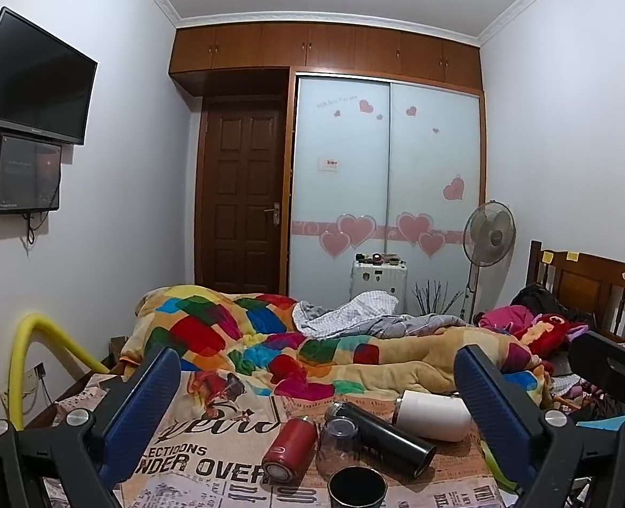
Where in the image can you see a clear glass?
(337, 440)

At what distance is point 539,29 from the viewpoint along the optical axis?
1.306 metres

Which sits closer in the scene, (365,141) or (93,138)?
(93,138)

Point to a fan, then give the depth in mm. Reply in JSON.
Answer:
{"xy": [488, 241], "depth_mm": 1861}

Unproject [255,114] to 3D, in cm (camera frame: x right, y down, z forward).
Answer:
(-54.0, -130.2, 286.9)

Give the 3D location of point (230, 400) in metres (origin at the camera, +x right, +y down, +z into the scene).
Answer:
(-0.192, 0.341, 0.701)

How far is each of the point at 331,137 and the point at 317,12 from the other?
42.78 inches

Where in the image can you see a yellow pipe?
[17,363]

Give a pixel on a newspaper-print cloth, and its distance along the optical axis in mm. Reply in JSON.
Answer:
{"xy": [210, 477], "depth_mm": 416}

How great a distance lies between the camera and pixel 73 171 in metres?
1.293

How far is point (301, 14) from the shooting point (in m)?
2.110

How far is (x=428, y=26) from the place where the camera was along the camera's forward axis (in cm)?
209.8

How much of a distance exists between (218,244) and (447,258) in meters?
2.038

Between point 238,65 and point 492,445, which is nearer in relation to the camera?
point 492,445

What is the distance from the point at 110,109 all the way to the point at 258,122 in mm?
1566

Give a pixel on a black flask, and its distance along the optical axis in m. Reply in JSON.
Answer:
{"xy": [381, 438], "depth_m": 0.462}

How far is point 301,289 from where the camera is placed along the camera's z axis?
8.098 feet

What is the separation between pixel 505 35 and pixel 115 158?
2.809 m

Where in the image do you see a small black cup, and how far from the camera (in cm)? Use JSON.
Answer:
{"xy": [357, 494], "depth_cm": 35.2}

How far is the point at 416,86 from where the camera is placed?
2.236m

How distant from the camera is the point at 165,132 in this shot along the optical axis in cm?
235.6

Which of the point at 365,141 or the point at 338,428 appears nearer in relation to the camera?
the point at 338,428

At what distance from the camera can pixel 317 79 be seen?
225.9 cm
